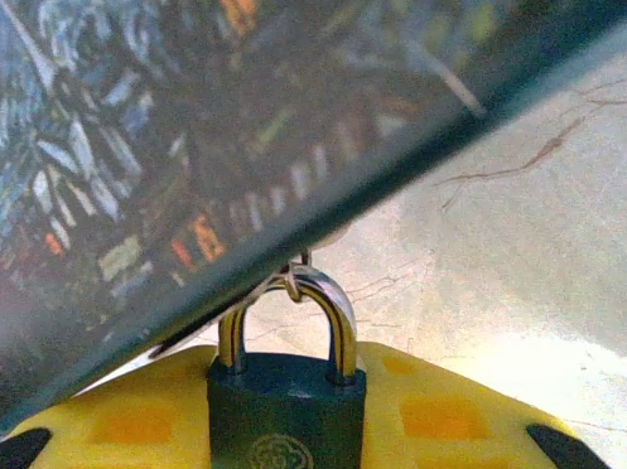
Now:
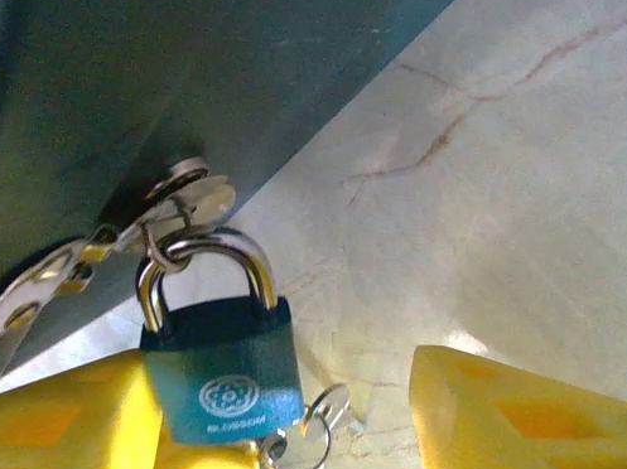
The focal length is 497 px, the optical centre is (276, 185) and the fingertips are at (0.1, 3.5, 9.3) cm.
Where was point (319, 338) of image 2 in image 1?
[394, 343]
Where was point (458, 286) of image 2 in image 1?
[559, 291]
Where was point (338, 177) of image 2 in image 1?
[435, 180]
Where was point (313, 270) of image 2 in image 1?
[395, 273]
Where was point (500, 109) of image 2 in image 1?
[624, 113]
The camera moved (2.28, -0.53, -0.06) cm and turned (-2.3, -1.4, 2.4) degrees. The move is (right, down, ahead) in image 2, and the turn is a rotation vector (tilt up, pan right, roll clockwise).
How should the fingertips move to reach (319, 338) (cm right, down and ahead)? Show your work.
In image 1: (394, 343)
Lens distortion: small
With the camera's turn undone = (394, 343) rotated by (2.3, 1.4, -2.4) degrees = (412, 317)
Shift in x = 412 - 319 = 93 px
Pixels from centre = 412 - 276 = 136 px
Depth = (focal length × move right - pixels from centre × move ahead) / shift = (497 × 2.28 - 136 × (-0.06)) / 93 = (1133.16 - (-8.16)) / 93 = 1141.32 / 93 = 12.3 cm
Right of the camera = (x - centre x) × depth / focal length = (319 - 276) × 12.3 / 497 = 1.1 cm
Down from the camera = (y - centre y) × depth / focal length = (338 - 185) × 12.3 / 497 = 3.8 cm
From the fingertips = (right, down, depth) - fingertips = (1.1, 3.8, 12.3) - (0.1, 3.5, 9.3) = (1.0, 0.3, 3.0) cm
Would the fingertips close on that exact spot? no
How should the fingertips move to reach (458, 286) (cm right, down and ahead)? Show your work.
In image 1: (559, 291)
Lens distortion: small
With the camera's turn undone = (559, 291) rotated by (2.3, 1.4, -2.4) degrees = (577, 259)
Shift in x = 577 - 458 = 119 px
Pixels from centre = 577 - 276 = 301 px
Depth = (focal length × move right - pixels from centre × move ahead) / shift = (497 × 2.28 - 301 × (-0.06)) / 119 = (1133.16 - (-18.06)) / 119 = 1151.22 / 119 = 9.7 cm
Right of the camera = (x - centre x) × depth / focal length = (458 - 276) × 9.7 / 497 = 3.6 cm
Down from the camera = (y - centre y) × depth / focal length = (286 - 185) × 9.7 / 497 = 2.0 cm
From the fingertips = (right, down, depth) - fingertips = (3.6, 2.0, 9.7) - (0.1, 3.5, 9.3) = (3.5, -1.5, 0.4) cm
Would the fingertips close on that exact spot? maybe
